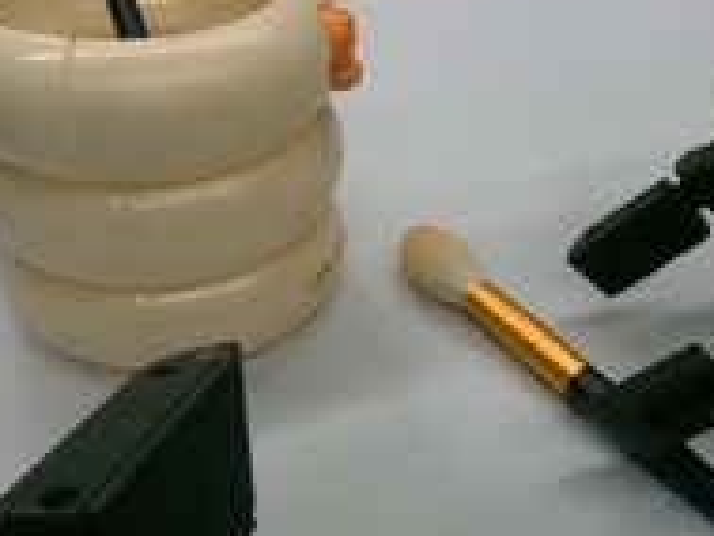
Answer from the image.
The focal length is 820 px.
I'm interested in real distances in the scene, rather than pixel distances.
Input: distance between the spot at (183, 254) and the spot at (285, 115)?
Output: 4.4cm
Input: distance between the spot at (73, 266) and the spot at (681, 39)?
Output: 35.7cm
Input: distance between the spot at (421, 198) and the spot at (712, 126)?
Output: 15.5cm
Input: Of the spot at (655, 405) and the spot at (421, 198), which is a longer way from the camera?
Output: the spot at (421, 198)
